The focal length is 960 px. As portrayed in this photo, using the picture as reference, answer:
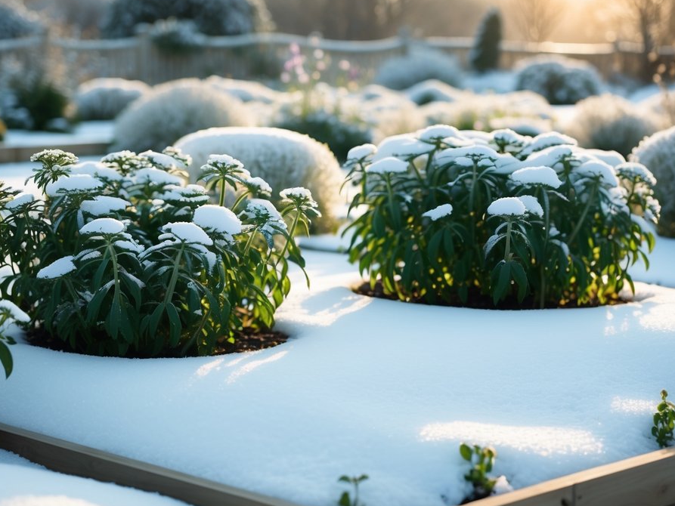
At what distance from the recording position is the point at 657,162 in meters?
6.22

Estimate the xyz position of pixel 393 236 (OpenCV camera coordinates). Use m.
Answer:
(0.24, -0.07, 4.11)

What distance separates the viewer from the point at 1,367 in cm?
320

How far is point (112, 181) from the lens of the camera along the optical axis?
11.8 ft

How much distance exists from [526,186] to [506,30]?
46729mm

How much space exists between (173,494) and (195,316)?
987 mm

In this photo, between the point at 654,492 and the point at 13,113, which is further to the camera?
the point at 13,113

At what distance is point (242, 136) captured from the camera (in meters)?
6.12

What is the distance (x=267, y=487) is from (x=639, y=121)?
8018mm

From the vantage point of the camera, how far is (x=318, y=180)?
618 cm

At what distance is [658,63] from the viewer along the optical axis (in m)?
21.1

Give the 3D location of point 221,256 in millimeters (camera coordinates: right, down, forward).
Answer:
(-401, 12, 3309)

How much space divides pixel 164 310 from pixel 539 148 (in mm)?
2056

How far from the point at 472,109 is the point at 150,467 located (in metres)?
8.39

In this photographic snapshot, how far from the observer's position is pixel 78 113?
48.3ft

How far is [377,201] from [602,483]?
1984 millimetres

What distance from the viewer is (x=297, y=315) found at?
12.4 ft

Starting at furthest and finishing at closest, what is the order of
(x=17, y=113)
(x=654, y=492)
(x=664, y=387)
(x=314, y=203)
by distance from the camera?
(x=17, y=113)
(x=314, y=203)
(x=664, y=387)
(x=654, y=492)

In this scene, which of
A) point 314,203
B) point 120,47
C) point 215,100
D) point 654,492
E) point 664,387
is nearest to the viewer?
point 654,492

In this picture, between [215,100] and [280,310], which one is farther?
[215,100]

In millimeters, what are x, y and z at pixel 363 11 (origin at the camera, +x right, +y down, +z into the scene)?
(1062, -9700, 38465)

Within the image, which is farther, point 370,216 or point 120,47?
point 120,47

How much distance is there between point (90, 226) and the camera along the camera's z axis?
3053 mm
